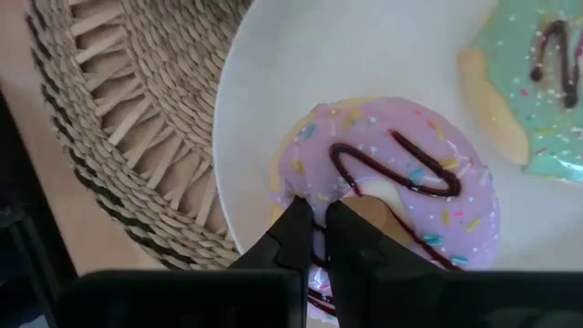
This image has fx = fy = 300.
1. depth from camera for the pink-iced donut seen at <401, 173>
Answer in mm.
97 millimeters
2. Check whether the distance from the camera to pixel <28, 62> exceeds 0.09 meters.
yep
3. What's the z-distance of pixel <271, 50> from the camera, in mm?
131 millimeters
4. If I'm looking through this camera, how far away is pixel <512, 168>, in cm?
12.4 centimeters
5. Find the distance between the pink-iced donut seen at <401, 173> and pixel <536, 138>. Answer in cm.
4.4 centimeters
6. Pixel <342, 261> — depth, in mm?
80 millimeters
